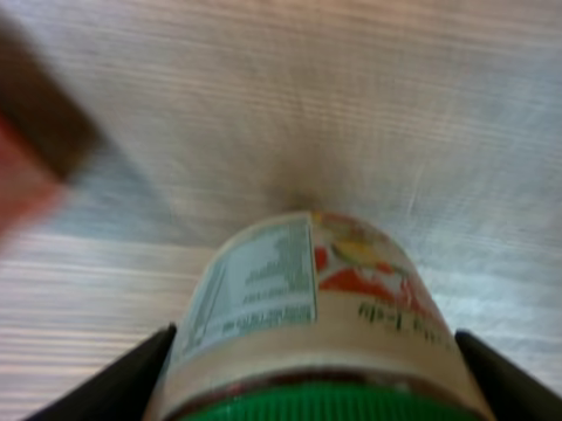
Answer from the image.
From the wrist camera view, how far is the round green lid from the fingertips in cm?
4.2 centimetres
